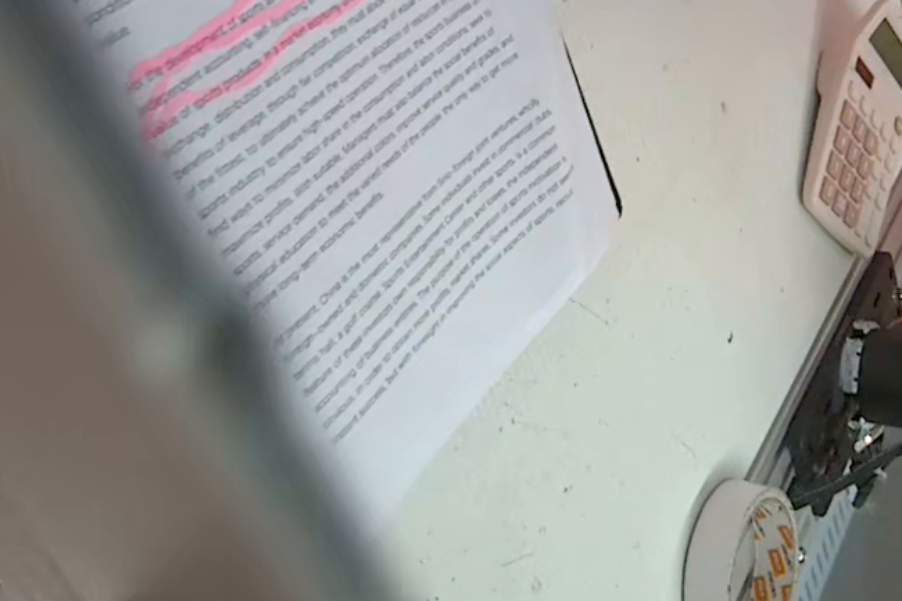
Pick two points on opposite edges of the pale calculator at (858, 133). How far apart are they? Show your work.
Actual size ≈ 15.0 cm
Edge pixels: (826, 228), (901, 10)
Apparent size = √((901 − 826)² + (228 − 10)²) = 231 px
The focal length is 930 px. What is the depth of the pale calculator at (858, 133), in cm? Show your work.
Depth = focal length × actual size / apparent size = 930 × 15.0 / 231 = 60.4 cm
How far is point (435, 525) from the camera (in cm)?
34.1
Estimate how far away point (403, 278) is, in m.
0.33
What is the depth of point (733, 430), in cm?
52.5
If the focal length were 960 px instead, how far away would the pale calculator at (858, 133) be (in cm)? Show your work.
Depth = focal length × actual size / apparent size = 960 × 15.0 / 231 = 62.3 cm
